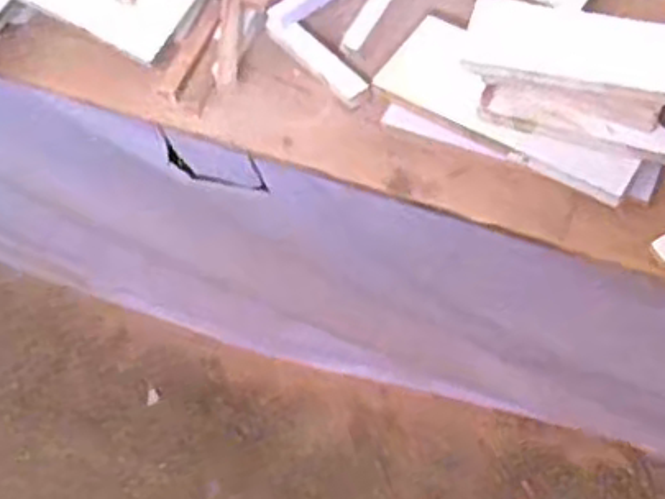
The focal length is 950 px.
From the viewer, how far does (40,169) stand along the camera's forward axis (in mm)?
1635

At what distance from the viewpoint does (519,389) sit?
4.924ft

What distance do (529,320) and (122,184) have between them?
68.9cm

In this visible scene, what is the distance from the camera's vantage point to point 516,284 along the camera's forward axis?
138.4 centimetres

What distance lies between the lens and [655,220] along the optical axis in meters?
0.89

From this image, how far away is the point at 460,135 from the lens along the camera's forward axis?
3.158 feet

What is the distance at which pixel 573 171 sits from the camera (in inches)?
35.89

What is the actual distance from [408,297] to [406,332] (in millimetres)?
75

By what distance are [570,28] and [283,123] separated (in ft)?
1.05

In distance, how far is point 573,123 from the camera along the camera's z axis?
91.4 cm

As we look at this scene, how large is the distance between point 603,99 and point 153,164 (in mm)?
755

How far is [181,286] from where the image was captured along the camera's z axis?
5.537 ft

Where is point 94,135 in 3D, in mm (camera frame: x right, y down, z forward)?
(-340, -171, 1484)

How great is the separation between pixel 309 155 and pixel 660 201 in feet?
1.22

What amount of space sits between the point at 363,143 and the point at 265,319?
0.68m

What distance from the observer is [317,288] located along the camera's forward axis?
4.995ft

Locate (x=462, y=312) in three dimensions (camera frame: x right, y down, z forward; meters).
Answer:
(0.204, 0.096, 1.448)

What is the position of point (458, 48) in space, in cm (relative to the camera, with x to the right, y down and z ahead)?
(13.1, -20.5, 95.3)
